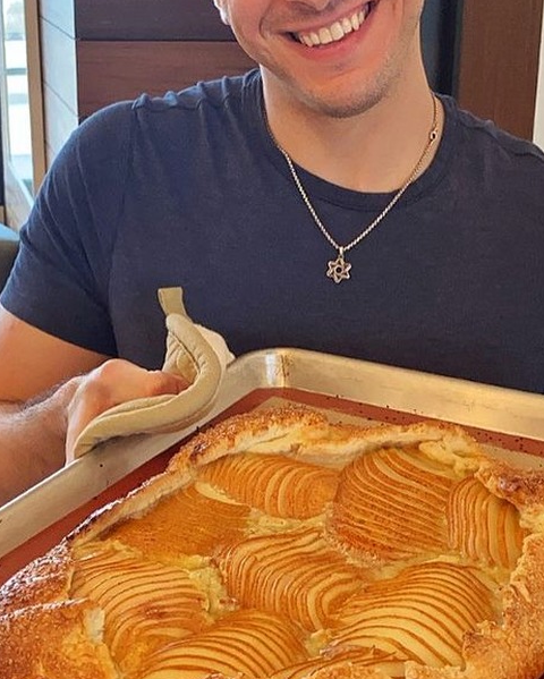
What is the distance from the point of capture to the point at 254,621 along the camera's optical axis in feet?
2.62

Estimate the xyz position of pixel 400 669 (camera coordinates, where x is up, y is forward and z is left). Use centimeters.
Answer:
(-22, 72, -9)

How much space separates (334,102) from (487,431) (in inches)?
18.5

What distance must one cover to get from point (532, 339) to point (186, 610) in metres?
0.72

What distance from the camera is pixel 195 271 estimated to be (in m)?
1.41

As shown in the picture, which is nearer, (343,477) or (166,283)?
(343,477)

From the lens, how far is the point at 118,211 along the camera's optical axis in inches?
57.2

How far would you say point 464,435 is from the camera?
1049 mm

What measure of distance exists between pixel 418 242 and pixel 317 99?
9.1 inches

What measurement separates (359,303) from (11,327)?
48cm

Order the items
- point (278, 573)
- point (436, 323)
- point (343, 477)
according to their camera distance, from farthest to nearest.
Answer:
point (436, 323) > point (343, 477) > point (278, 573)

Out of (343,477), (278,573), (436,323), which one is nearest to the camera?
(278,573)

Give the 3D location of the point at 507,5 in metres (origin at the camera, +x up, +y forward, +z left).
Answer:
(0.66, 2.04, -0.46)

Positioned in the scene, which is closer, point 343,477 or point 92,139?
point 343,477

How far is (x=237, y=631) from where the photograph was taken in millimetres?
778

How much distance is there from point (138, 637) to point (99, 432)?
0.23 m

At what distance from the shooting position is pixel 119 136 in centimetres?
150

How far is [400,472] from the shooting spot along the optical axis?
3.36ft

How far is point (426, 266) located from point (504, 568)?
1.86 feet

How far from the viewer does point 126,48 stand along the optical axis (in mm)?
2852

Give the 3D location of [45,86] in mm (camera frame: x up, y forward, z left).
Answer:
(883, 3692, 789)

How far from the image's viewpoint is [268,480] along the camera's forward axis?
3.29 ft

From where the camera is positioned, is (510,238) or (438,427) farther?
(510,238)
